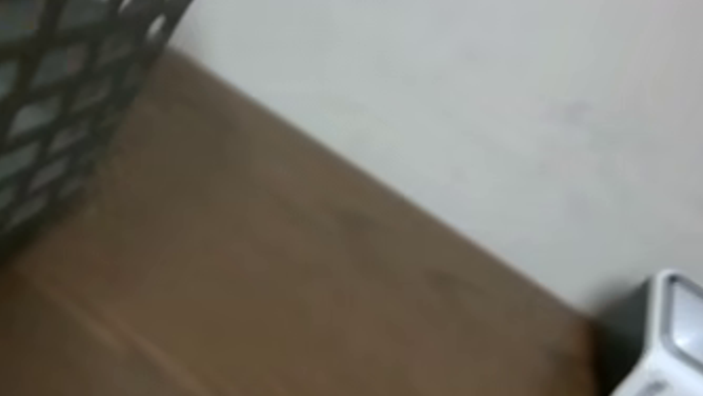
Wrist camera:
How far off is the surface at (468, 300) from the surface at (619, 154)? 17.8 cm
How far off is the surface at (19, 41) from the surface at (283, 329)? 25.7 cm
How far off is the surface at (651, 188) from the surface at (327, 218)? 27.7 cm
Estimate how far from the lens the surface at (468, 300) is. 55.5 cm
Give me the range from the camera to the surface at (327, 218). 53.7 cm
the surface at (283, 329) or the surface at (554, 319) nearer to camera the surface at (283, 329)
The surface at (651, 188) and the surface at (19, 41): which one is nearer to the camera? the surface at (19, 41)
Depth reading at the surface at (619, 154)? 59.4 cm
